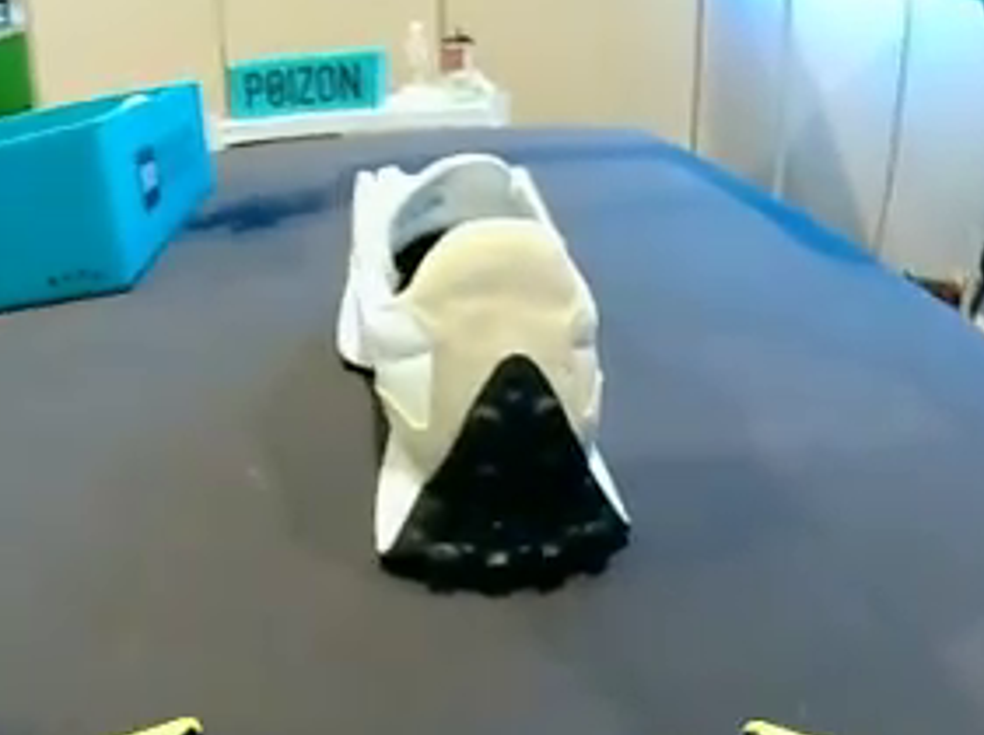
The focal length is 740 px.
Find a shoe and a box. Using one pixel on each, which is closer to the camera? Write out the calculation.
Shoe: at (470, 323), depth ≈ 22.0 cm
Box: at (43, 208), depth ≈ 47.7 cm
Depths: 22.0 < 47.7
Closer: shoe
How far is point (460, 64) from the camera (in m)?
1.938
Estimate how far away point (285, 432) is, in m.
0.352
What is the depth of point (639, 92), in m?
2.125
